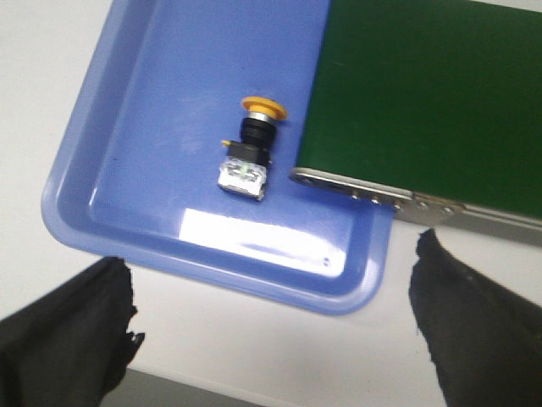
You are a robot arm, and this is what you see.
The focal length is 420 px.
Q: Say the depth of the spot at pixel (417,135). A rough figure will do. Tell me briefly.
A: The depth is 11 inches.
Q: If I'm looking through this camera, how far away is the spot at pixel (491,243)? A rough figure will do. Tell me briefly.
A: Its depth is about 13 inches.
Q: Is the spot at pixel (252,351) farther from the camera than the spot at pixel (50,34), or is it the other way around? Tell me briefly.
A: The spot at pixel (50,34) is more distant.
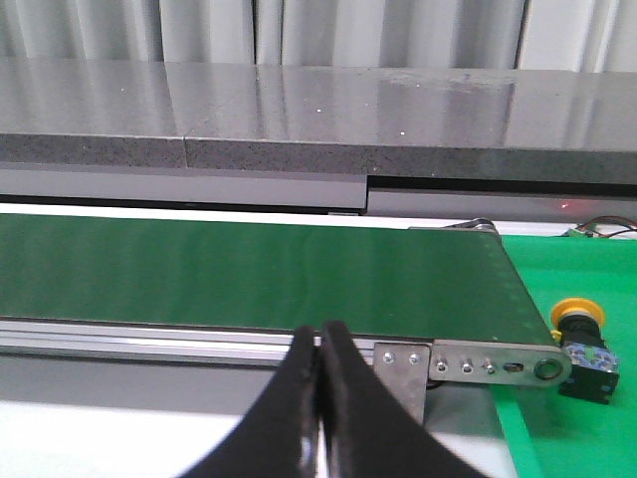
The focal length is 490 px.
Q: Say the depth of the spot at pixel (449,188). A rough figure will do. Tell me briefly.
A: The depth is 24 inches.
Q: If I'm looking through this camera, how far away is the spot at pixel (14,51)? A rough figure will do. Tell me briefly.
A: Its depth is about 43 inches.
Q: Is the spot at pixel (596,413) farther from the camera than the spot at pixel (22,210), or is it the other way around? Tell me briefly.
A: The spot at pixel (22,210) is more distant.
